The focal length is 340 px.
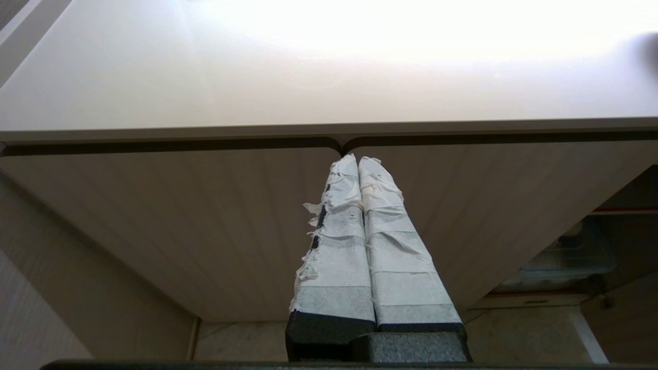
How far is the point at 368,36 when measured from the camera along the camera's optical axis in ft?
1.469

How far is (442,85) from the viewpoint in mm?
395

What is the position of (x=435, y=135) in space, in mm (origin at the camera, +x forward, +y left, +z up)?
(392, -121, 63)

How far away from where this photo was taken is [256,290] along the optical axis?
2.689 feet

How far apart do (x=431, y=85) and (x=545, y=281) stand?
2.919ft

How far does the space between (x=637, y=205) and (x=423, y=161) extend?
2.438 ft

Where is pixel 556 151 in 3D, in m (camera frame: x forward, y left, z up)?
(0.411, -0.278, 0.047)

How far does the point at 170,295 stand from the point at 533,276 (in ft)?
3.269

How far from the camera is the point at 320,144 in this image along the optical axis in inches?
15.28

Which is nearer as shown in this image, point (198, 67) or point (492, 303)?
point (198, 67)

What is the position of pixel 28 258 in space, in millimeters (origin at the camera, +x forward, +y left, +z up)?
(519, 474, -107)

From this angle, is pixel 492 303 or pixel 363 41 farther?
pixel 492 303

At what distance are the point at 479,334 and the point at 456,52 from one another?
1.001 meters

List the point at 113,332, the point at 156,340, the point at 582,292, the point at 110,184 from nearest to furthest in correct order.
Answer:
the point at 110,184 < the point at 113,332 < the point at 156,340 < the point at 582,292

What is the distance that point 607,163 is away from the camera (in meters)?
0.433

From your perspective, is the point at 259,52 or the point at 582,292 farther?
the point at 582,292

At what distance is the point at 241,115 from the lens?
36.6 centimetres

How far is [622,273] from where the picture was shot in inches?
36.68

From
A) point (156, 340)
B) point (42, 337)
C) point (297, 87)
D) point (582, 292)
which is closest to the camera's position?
point (297, 87)

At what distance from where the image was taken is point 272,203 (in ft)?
1.598

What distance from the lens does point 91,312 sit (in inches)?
25.48

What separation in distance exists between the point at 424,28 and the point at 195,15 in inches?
12.70

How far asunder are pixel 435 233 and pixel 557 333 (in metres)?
0.865
